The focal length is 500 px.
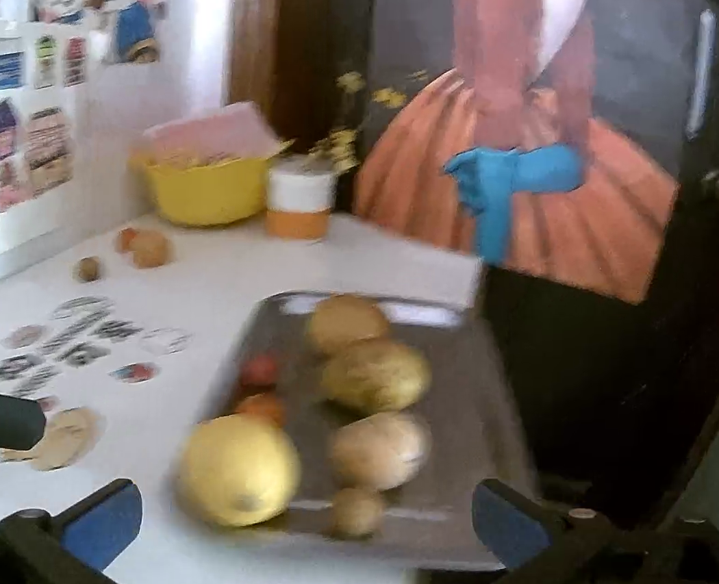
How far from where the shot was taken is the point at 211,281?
0.518 m

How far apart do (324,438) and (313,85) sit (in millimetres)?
765

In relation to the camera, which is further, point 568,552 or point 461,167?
point 461,167

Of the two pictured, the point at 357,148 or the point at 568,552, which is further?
the point at 357,148

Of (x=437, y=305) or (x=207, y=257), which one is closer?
(x=437, y=305)

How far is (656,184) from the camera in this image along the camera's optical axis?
0.817m

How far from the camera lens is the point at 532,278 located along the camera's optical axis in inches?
37.43

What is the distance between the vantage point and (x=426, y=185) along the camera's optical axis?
37.21 inches

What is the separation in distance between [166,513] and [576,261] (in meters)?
0.867

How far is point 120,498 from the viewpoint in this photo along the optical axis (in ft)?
0.333

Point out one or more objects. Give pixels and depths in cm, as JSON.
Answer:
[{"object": "large yellow fruit", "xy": [240, 470], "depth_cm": 21.9}, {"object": "metal tray", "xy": [465, 382], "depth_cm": 38.8}]

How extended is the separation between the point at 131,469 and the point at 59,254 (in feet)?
1.315

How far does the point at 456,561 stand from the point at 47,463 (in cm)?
23.6

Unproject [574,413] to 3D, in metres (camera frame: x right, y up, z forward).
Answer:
(0.471, -0.248, 1.024)

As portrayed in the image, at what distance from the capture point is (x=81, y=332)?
0.393 m

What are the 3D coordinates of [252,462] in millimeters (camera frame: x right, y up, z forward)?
(-49, -78, 222)

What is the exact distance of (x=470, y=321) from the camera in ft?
1.538

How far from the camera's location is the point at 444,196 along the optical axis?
3.095ft
